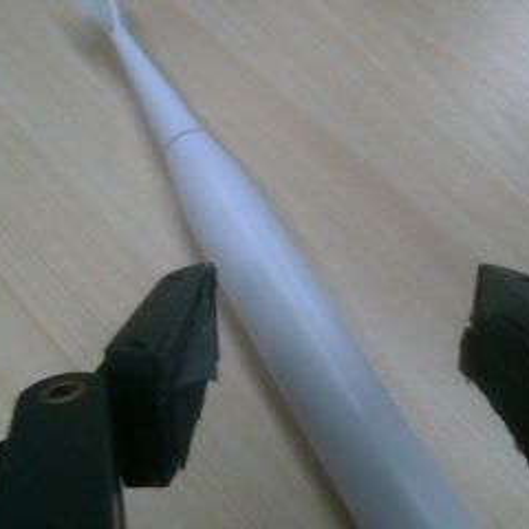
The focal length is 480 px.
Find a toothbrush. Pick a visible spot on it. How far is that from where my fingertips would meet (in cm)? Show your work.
Where the fingertips would meet: pixel (338, 301), depth ~ 11.2 cm
Toothbrush: pixel (389, 479), depth ~ 12.4 cm
Forward = object depth - fingertip depth = 12.4 - 11.2 = 1.2 cm
Right of the fingertips ~ 1.4 cm
Down from the fingertips ~ 4.7 cm
Straight-line distance = sqrt(forward**2 + right**2 + down**2) = sqrt(1.2**2 + 1.4**2 + 4.7**2) = 5.0 cm
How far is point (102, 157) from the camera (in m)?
0.170
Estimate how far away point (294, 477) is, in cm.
14.1
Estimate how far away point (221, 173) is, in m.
0.156
